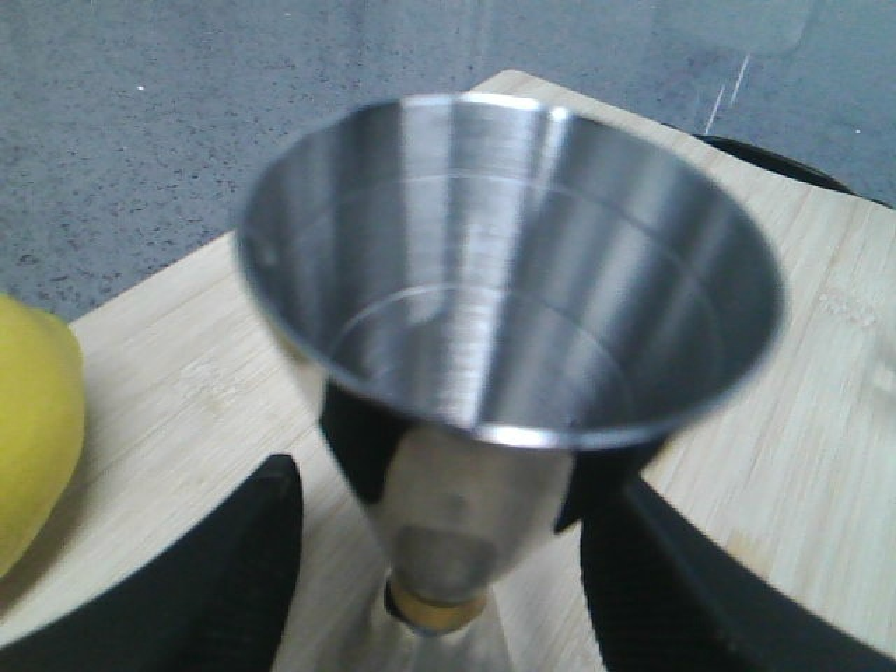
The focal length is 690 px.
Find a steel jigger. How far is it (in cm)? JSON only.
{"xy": [521, 293], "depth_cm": 9.1}
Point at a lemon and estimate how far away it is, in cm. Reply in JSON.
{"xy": [42, 384], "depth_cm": 13.1}
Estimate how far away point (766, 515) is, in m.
0.18
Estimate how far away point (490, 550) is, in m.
0.07
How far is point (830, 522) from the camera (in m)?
0.18
